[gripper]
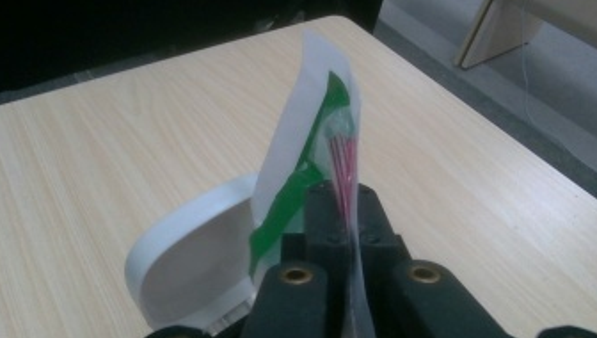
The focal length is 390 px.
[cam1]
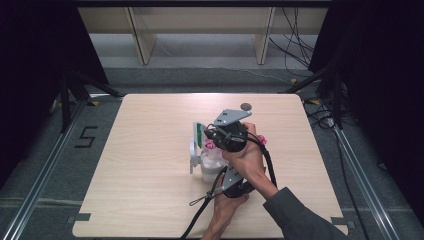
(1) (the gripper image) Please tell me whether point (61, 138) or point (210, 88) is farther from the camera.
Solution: point (210, 88)
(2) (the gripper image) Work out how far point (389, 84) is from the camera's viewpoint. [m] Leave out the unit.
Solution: 0.51
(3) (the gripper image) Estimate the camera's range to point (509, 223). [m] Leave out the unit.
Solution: 0.38
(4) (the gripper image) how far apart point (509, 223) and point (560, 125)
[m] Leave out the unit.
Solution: 1.56
